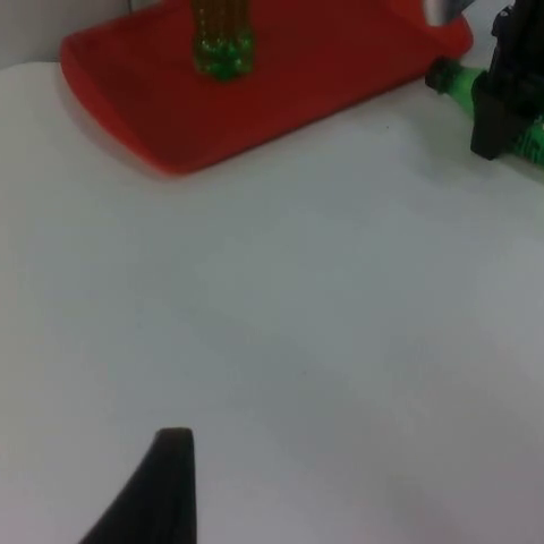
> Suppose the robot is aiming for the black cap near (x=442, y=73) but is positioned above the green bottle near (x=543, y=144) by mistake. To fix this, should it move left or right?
Left
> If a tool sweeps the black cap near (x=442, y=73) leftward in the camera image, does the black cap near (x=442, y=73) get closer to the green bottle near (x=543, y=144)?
No
